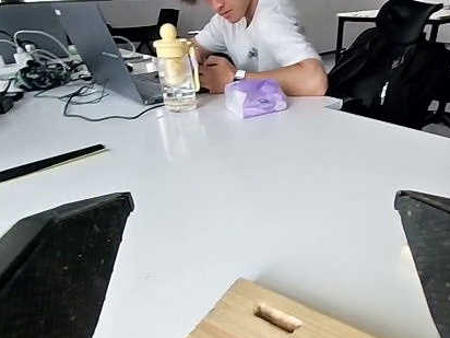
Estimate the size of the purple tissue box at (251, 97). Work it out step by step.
True size ≈ 13.1 cm
Endpoints: (226, 102), (282, 91)
Size in the image = √((282 - 226)² + (102 - 91)²) = 57 px
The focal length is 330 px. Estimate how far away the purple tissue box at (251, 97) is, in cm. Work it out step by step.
Distance from the camera = focal length × true size / size in the image = 330 × 13.1 / 57 = 75.8 cm
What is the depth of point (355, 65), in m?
1.175
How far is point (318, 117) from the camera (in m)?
0.744
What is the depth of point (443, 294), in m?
0.074
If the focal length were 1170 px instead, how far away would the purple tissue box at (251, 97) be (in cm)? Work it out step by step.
Distance from the camera = focal length × true size / size in the image = 1170 × 13.1 / 57 = 268.9 cm
